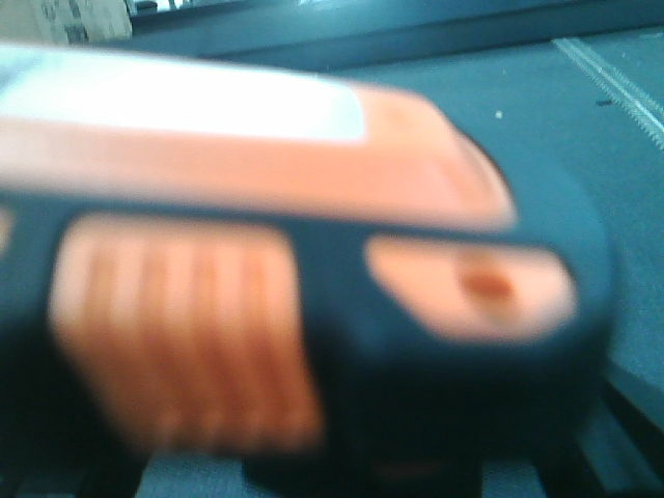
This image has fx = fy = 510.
camera to pixel x=491, y=21 longer than camera to pixel x=268, y=118?

yes

what depth is pixel x=490, y=110 at
Roughly is fine.

48 centimeters

How far away from the viewer does pixel x=240, y=54 sit? Roughly is fine.

69 centimeters

Which is the far one, pixel x=546, y=147 or pixel x=422, y=302?

pixel x=546, y=147

Distance from pixel x=240, y=54 to pixel x=422, y=302? Roughly is fine.

70 centimeters

Where along the depth axis is pixel x=282, y=420, counting from the camera? Roughly is fine.

6 centimeters

